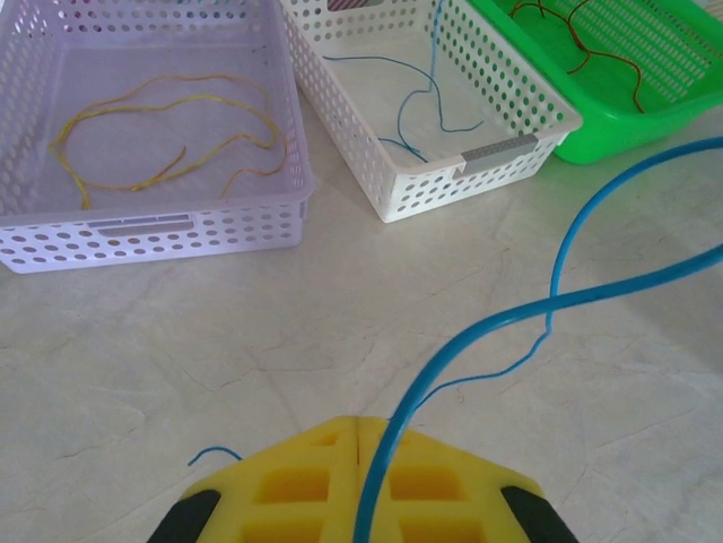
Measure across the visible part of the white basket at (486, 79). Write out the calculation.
True span ≈ 21.6 cm
Opposite edges: (330, 133), (497, 33)
Span in the image = sqrt((497 - 330)^2 + (133 - 33)^2) = 195 px
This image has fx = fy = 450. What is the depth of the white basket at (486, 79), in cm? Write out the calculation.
Depth = focal length * true span / span in the image = 450 * 21.6 / 195 = 49.8 cm
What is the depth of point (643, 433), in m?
0.351
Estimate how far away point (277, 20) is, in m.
0.449
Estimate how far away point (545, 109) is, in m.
0.448
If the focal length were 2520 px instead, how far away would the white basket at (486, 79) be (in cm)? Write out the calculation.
Depth = focal length * true span / span in the image = 2520 * 21.6 / 195 = 279.1 cm
